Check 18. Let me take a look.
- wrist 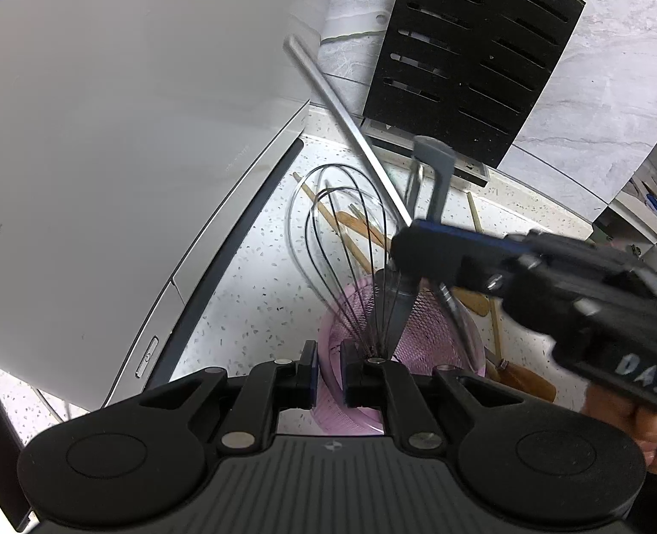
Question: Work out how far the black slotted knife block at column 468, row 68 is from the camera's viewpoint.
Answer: 23.4 cm, roughly.

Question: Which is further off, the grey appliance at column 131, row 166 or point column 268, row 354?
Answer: Point column 268, row 354 is further away.

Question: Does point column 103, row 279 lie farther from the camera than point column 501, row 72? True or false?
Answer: False.

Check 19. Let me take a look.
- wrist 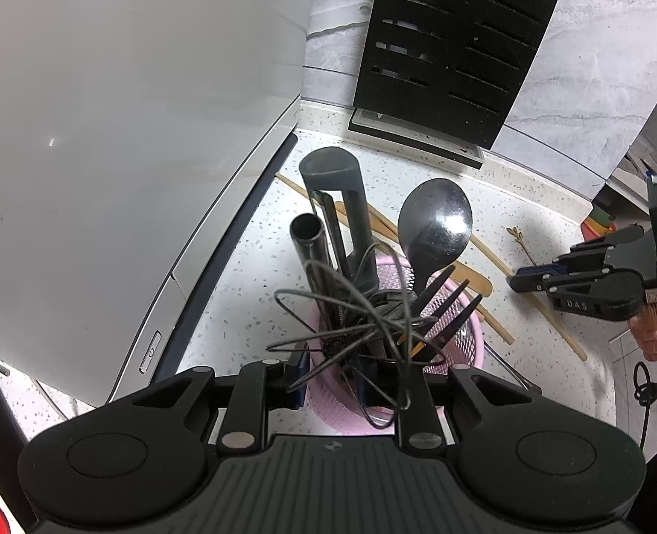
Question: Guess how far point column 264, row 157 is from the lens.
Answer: 29.4 cm from the camera.

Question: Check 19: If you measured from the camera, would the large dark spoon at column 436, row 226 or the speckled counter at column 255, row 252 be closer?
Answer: The nearer one is the large dark spoon.

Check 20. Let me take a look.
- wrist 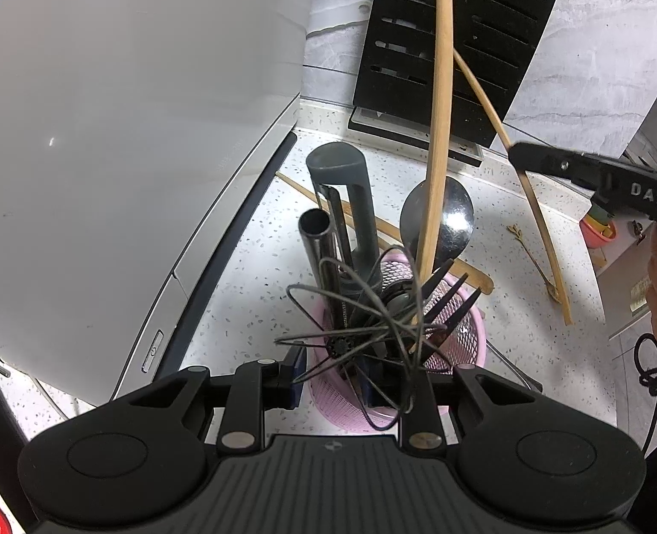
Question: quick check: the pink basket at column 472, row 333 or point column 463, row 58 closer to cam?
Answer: Should be the pink basket at column 472, row 333.

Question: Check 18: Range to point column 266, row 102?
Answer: That's 22.5 cm.

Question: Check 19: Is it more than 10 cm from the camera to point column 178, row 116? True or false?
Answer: True.

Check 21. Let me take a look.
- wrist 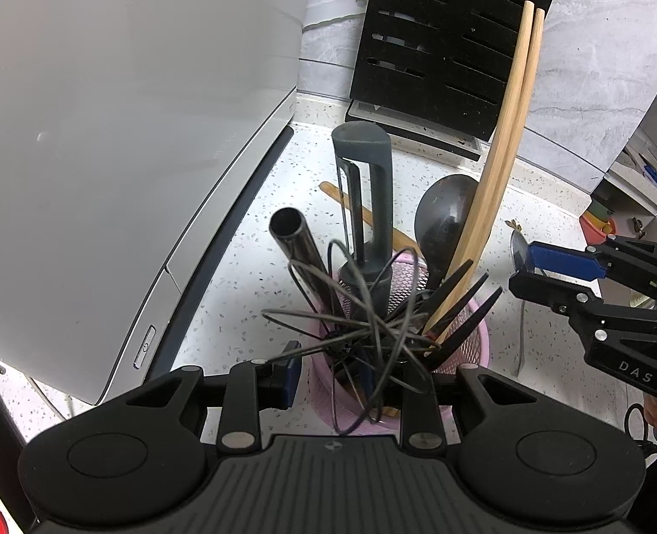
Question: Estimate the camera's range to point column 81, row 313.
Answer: Around 11.0 cm.

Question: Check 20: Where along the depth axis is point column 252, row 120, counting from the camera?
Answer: Close to 24.6 cm.

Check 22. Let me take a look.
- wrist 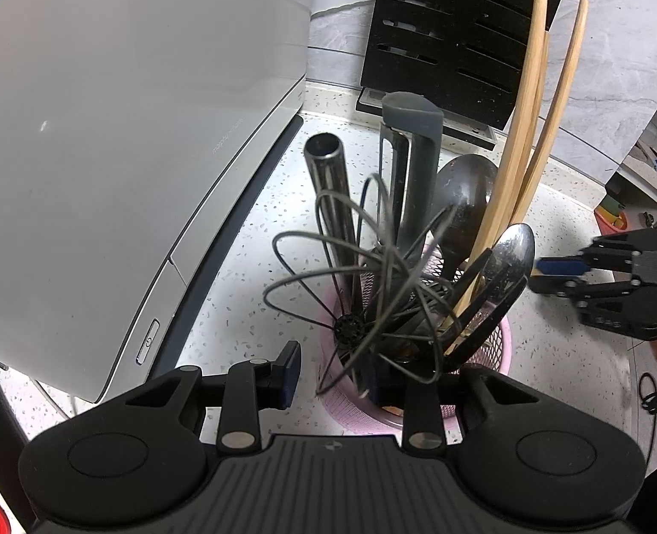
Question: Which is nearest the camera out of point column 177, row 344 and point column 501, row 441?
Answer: Point column 501, row 441, I think.

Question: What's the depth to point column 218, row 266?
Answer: I'd say 24.9 cm.

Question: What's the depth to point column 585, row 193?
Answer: Point column 585, row 193 sits about 34.3 cm away.

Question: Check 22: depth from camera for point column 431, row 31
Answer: It's roughly 22.7 cm from the lens.

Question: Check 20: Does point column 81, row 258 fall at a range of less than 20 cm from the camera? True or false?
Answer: True.

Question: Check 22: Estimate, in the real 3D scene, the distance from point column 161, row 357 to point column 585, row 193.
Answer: 54.4 cm or so.

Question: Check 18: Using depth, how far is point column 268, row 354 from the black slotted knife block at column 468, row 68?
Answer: That's roughly 30.7 cm.

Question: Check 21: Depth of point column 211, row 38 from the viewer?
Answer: It's 14.0 cm away.

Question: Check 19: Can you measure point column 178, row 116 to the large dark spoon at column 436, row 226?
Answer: 14.6 cm or so.

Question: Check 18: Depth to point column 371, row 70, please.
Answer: Somewhere near 31.3 cm.

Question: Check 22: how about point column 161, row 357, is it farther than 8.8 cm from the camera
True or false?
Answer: True.

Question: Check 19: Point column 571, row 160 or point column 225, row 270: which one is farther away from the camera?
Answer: I think point column 571, row 160.

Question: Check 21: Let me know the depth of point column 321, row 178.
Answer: Approximately 34.2 cm.

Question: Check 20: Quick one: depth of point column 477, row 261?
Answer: That's 31.2 cm.

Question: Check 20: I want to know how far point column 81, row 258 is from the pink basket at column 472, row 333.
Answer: That's roughly 19.1 cm.

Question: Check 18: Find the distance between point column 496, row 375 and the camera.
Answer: 23.1 cm.

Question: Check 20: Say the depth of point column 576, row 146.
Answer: It's roughly 31.2 cm from the lens.

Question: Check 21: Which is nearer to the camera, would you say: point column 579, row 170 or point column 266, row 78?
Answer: Point column 266, row 78 is closer to the camera.

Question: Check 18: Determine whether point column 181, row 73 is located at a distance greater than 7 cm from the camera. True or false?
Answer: True.

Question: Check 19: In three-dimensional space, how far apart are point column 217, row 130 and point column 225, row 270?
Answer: Close to 12.1 cm.

